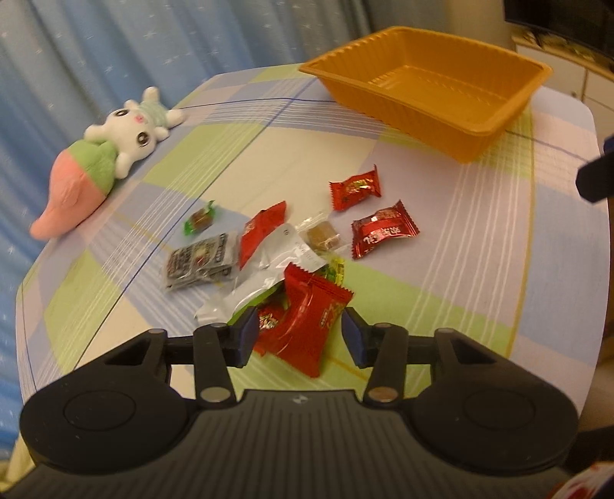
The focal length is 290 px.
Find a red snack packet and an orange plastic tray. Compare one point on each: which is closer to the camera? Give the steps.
Red snack packet: at (388, 222), depth ≈ 21.2 cm
Orange plastic tray: at (448, 90), depth ≈ 31.3 cm
Compare the depths: 21.2 < 31.3
Closer: red snack packet
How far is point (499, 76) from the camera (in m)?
0.257
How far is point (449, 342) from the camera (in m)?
0.081
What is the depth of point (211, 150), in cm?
39.6
